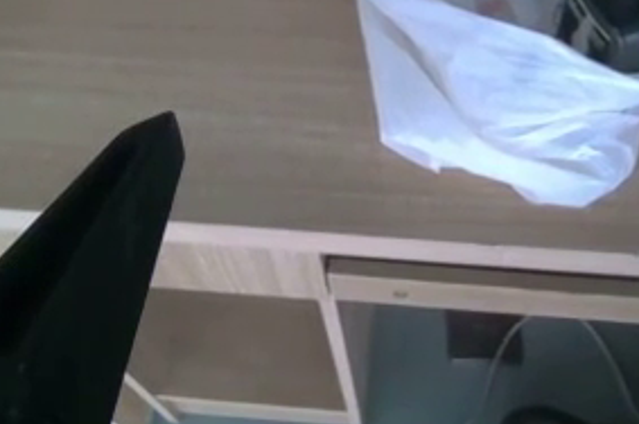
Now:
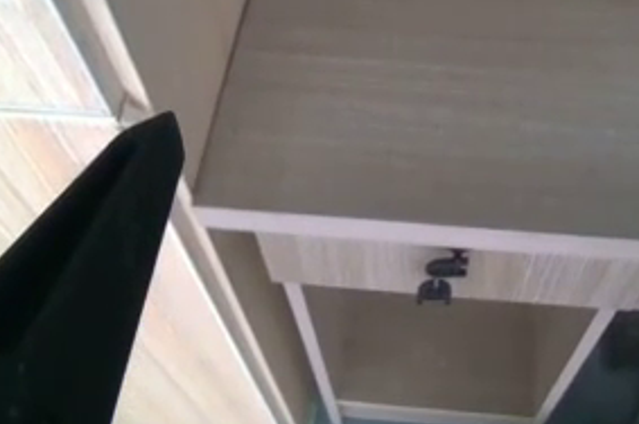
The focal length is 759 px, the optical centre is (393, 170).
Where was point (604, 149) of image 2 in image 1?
[246, 138]
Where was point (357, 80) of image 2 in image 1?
[24, 72]
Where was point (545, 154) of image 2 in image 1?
[187, 143]
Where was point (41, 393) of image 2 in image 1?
on the gripper
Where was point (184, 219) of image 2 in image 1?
out of view
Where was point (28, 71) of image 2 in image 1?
out of view
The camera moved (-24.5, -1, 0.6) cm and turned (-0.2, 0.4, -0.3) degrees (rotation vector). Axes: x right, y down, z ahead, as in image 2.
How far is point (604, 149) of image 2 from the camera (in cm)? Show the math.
Same point in image 1: (246, 138)
Lens distortion: small
Corrected for the turn = (246, 138) rotated by (0.2, -0.4, 0.3) degrees = (241, 135)
Shift in x = 241 - 604 = -363 px
Pixels from centre = 241 - 393 = -152 px
Depth = (focal length · move right - pixels from centre · move ahead) / shift = (759 · (-24.5) - (-152) · 0.6) / (-363) = (-18595.5 - (-91.2)) / (-363) = -18504.3 / (-363) = 51.0 cm
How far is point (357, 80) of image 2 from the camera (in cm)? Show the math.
Same point in image 1: (24, 72)
Lens distortion: small
Corrected for the turn = (24, 72) rotated by (0.2, -0.4, 0.3) degrees = (18, 67)
Shift in x = 18 - 357 = -339 px
Pixels from centre = 18 - 393 = -375 px
Depth = (focal length · move right - pixels from centre · move ahead) / shift = (759 · (-24.5) - (-375) · 0.6) / (-339) = (-18595.5 - (-225)) / (-339) = -18370.5 / (-339) = 54.2 cm
